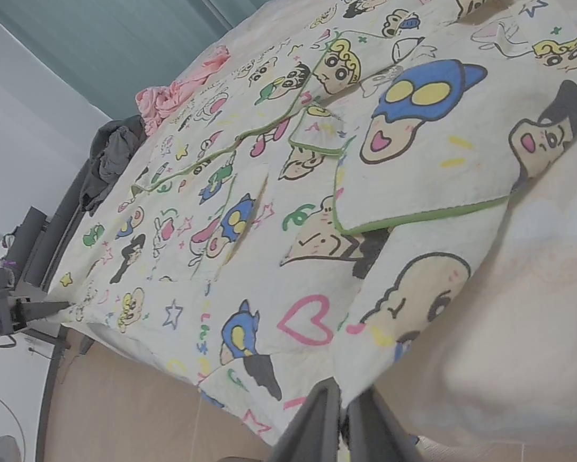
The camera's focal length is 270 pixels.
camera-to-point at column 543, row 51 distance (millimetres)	90
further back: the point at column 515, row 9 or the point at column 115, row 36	point at column 115, row 36
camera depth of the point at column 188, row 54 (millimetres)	1707
